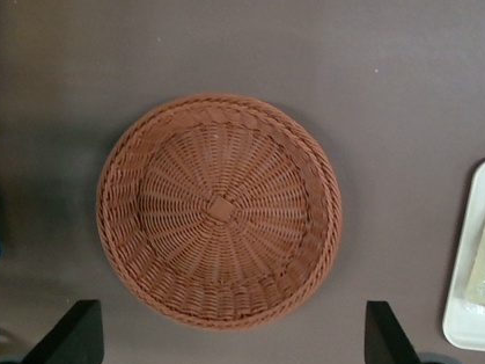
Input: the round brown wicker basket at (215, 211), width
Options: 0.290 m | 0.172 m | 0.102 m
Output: 0.290 m
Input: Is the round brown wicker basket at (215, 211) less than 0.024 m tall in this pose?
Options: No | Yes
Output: No
